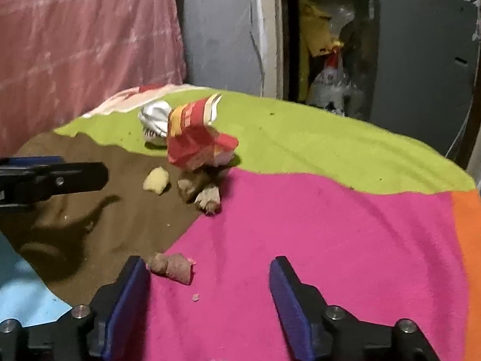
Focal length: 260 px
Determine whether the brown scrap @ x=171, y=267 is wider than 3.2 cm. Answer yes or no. no
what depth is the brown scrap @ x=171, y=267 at 125 mm
